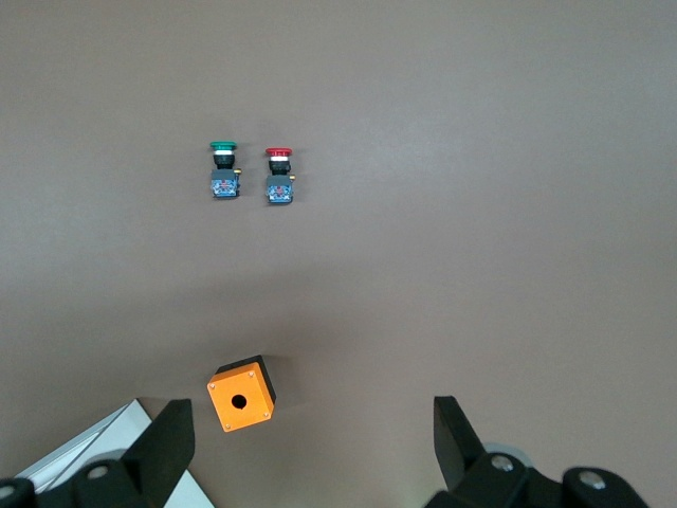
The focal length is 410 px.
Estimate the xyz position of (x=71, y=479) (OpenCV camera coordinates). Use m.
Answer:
(-0.069, 0.057, 0.104)

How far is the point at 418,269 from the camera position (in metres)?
0.633

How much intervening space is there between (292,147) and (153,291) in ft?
1.005

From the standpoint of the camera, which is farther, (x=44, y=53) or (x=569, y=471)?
(x=44, y=53)

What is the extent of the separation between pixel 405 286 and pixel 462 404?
22.0cm

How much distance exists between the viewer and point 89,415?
652mm

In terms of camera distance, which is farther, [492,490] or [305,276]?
[305,276]

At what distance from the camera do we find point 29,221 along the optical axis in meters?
0.610

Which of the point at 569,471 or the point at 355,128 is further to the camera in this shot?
the point at 355,128

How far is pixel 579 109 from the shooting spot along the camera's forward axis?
1.984ft

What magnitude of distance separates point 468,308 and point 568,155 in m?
0.277

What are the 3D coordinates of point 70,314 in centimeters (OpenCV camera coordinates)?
(-42.1, 9.2, 63.0)

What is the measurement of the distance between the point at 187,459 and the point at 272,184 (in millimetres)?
472

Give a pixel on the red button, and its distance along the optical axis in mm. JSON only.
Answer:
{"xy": [278, 175], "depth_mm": 596}

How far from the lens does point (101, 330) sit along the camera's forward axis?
635mm

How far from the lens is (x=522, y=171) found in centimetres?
61.6

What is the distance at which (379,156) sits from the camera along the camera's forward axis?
60.9cm

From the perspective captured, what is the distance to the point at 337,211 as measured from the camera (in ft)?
2.030
